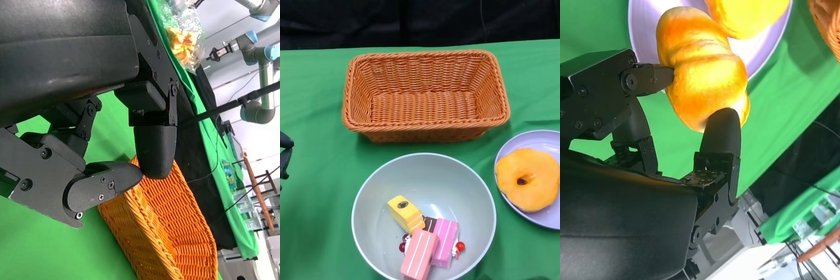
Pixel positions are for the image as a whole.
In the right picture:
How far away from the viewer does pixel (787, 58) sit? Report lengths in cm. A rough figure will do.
Its depth is about 36 centimeters.

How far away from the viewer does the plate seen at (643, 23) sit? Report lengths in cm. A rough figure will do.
Its depth is about 21 centimeters.

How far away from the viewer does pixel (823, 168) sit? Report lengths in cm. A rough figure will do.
Its depth is about 77 centimeters.

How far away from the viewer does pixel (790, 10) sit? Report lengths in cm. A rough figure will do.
Its depth is about 27 centimeters.

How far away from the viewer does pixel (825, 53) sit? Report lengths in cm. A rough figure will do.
Its depth is about 39 centimeters.

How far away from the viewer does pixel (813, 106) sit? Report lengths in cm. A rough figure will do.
Its depth is about 49 centimeters.

